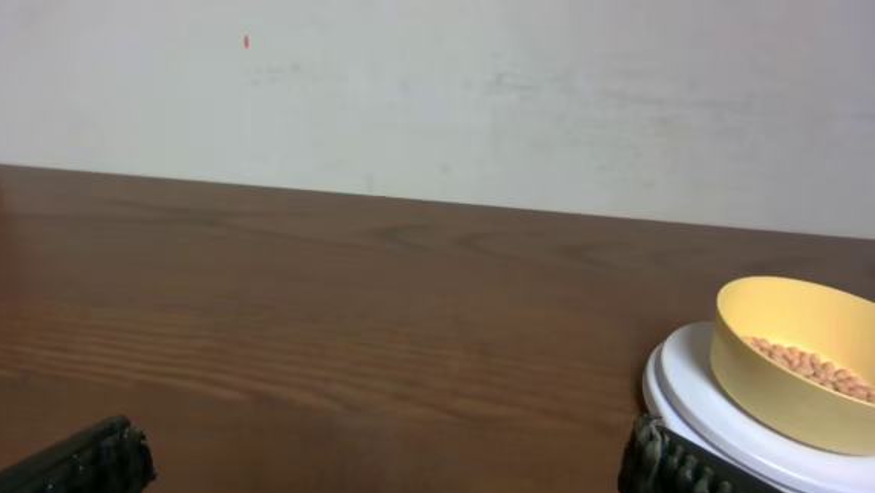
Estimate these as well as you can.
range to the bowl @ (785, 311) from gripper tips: 348 millimetres
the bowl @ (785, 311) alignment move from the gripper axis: 261 millimetres to the right, then 92 millimetres down
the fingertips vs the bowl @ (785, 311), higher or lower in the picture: lower
